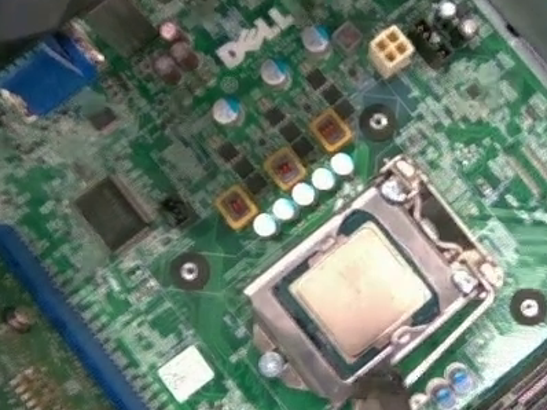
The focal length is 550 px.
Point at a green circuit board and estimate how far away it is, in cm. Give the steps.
Position in the image: (500, 150)
Opposite edges: (110, 353), (493, 29)
Size in pixels = √((493 − 110)² + (353 − 29)²) = 502 px
Physical size ≈ 15.9 cm
Depth = focal length × physical size / size in pixels = 550 × 15.9 / 502 = 17.4 cm
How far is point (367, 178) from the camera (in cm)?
17.2
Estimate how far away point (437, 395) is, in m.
0.17
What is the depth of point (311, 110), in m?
0.17
